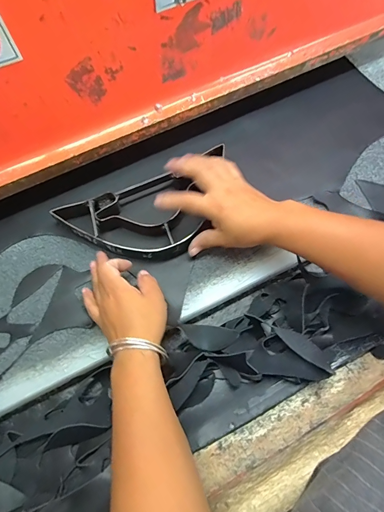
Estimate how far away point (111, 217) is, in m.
0.45
